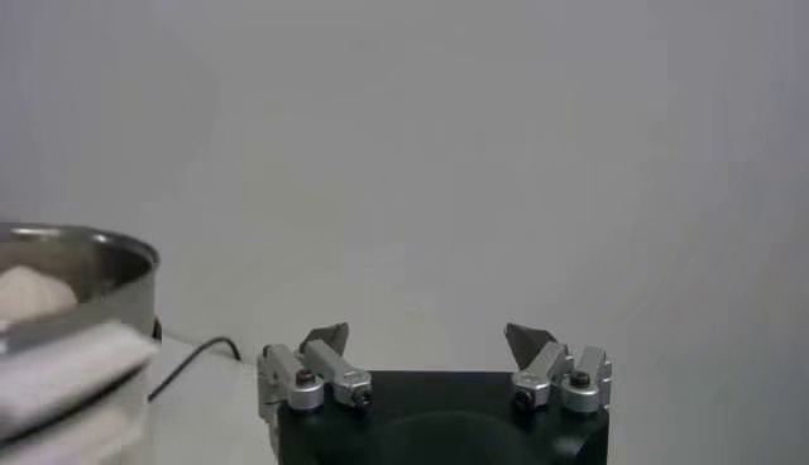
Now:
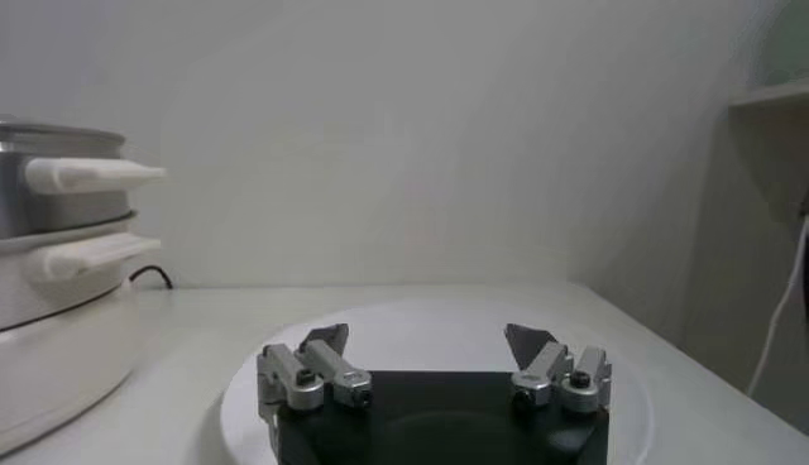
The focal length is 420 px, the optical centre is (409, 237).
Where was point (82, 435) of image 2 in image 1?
out of view
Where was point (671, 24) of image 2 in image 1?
out of view
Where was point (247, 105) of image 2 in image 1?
[338, 189]
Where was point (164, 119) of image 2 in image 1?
[258, 188]
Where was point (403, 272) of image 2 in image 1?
hidden
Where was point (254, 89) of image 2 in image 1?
[349, 172]
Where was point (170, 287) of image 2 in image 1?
[237, 358]
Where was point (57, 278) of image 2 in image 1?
out of view
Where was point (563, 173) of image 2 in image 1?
[752, 363]
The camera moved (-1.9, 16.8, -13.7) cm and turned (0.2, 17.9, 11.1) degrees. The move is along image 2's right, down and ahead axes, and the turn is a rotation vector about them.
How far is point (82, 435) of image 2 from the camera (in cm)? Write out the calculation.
Same point in image 1: out of view, so can't triangulate
Estimated depth ≈ 29.7 cm
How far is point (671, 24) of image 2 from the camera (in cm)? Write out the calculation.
Same point in image 1: out of view, so can't triangulate
Estimated depth ≈ 59.2 cm
